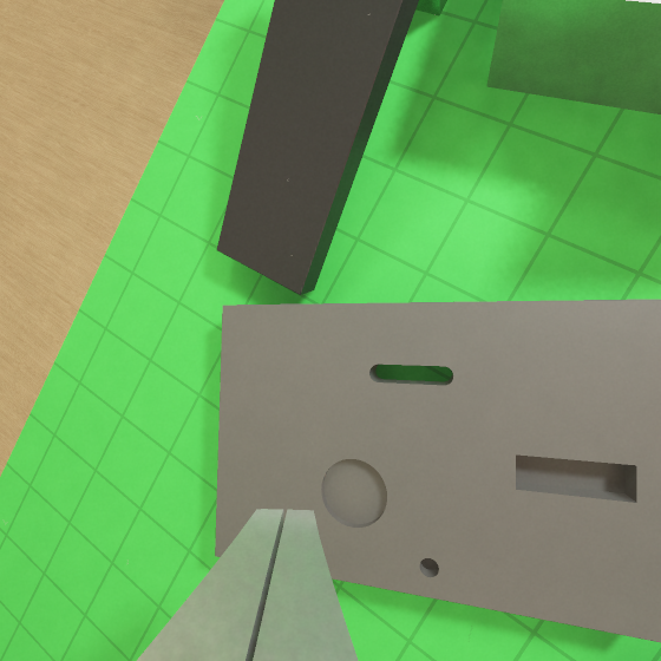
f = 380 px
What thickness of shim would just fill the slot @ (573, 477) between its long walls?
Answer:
0.014 meters
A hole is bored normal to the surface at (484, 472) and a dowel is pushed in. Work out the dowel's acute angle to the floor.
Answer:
90 deg
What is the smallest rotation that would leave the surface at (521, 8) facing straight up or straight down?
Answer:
90 deg
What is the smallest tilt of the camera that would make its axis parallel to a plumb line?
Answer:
16 deg
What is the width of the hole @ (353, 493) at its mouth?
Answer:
0.030 meters
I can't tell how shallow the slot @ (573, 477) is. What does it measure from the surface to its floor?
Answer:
0.009 meters
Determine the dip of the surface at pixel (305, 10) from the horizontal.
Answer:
20 deg
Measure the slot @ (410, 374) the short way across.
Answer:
0.008 meters
